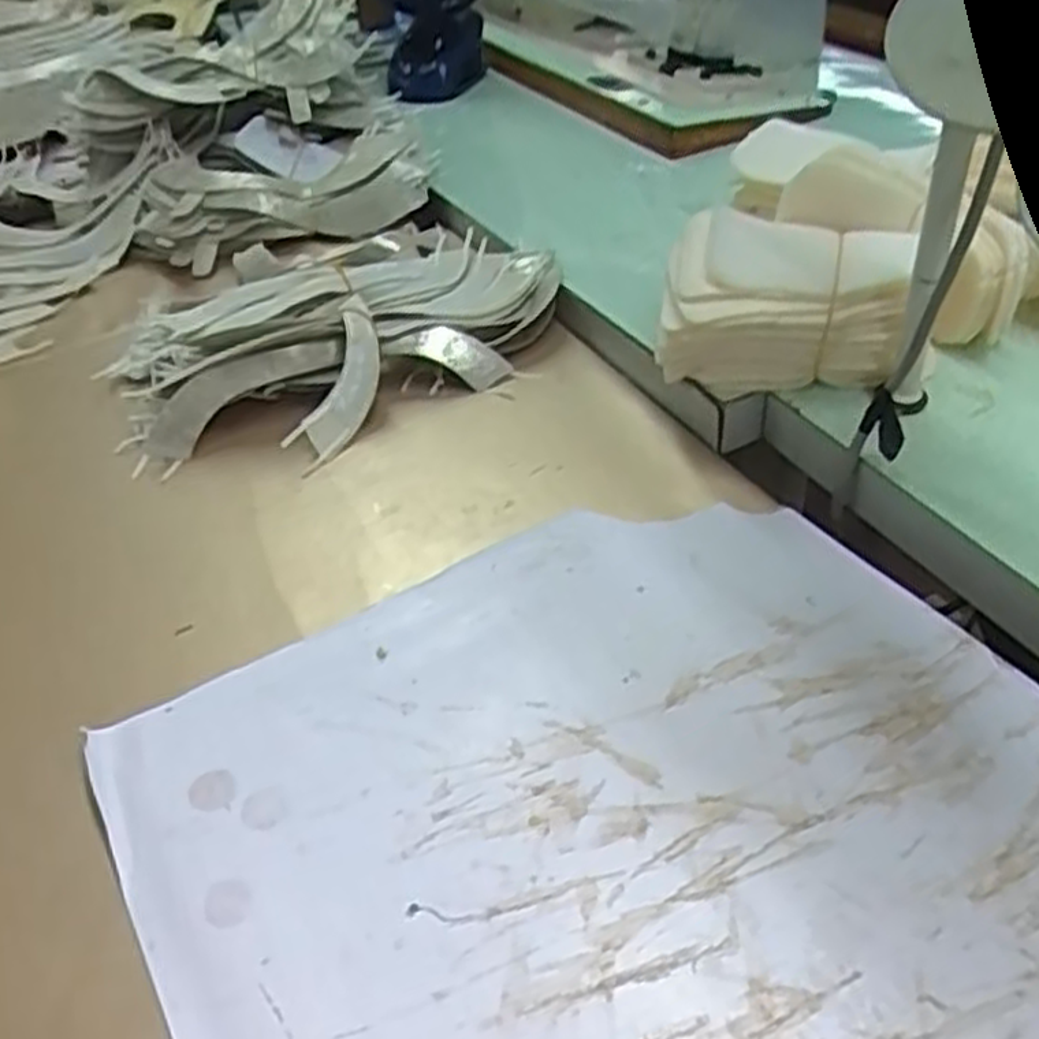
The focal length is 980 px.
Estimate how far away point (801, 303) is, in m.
0.54
